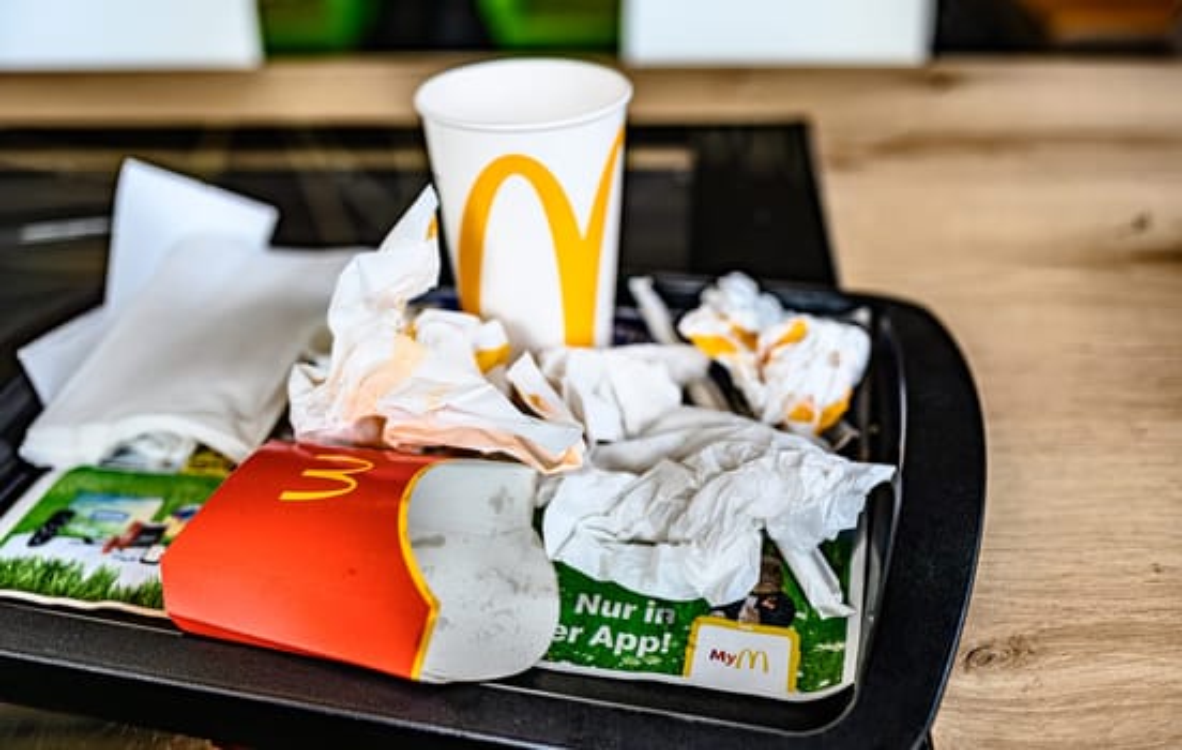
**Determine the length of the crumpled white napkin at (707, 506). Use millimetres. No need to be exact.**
Probably 136 millimetres.

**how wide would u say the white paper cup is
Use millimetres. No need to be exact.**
Around 76 millimetres across.

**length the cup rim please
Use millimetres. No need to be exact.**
Best guess, 89 millimetres.

